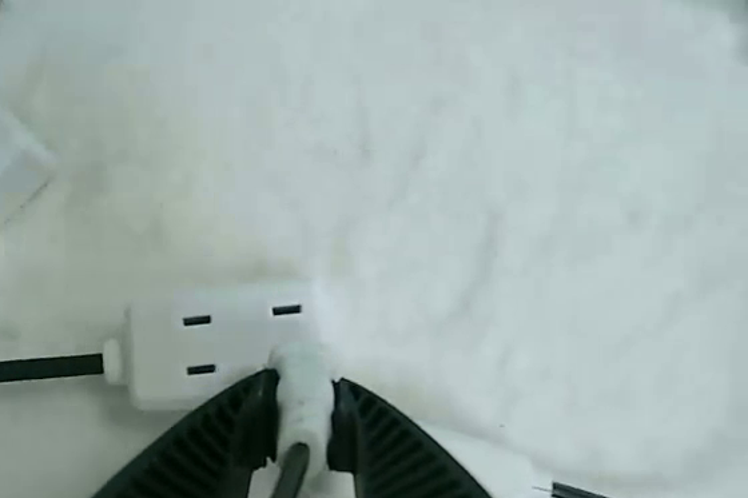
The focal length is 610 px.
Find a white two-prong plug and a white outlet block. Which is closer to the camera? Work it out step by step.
White two-prong plug: pixel (303, 381), depth: about 13.1 cm
White outlet block: pixel (215, 350), depth: about 15.7 cm
Comparison: 13.1 < 15.7
Answer: white two-prong plug
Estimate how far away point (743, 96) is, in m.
0.17
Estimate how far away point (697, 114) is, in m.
0.17
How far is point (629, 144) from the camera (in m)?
0.17
